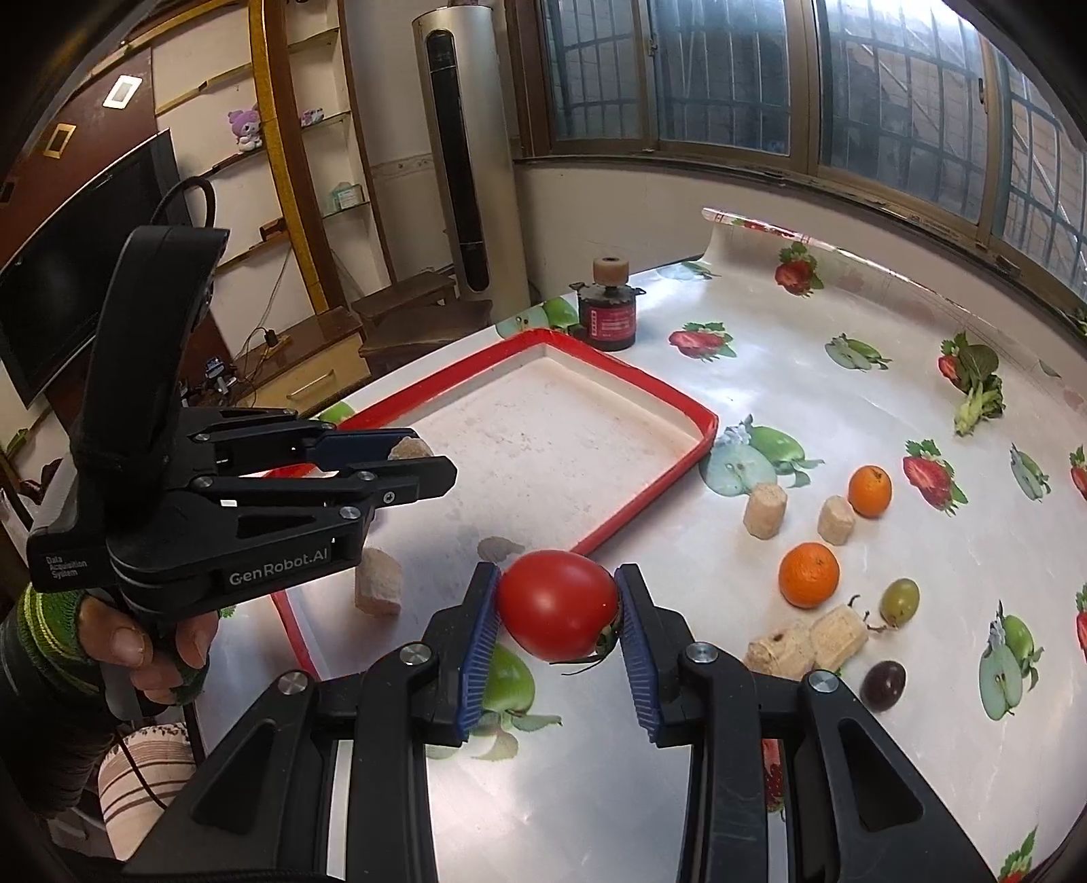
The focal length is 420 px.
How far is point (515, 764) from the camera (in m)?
0.161
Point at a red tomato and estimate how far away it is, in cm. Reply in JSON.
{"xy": [556, 599], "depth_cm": 10.3}
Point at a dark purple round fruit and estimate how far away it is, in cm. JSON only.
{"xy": [884, 672], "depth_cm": 14.3}
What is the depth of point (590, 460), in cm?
29.3
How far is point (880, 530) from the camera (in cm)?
22.3
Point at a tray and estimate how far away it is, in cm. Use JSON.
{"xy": [564, 439], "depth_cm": 31.1}
